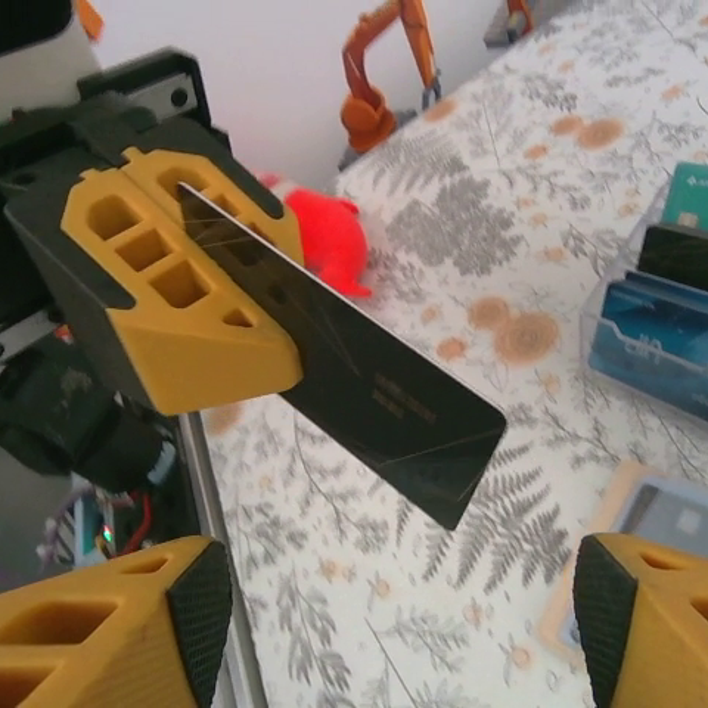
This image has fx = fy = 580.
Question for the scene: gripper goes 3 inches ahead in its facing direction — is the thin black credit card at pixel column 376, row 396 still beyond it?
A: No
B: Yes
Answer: A
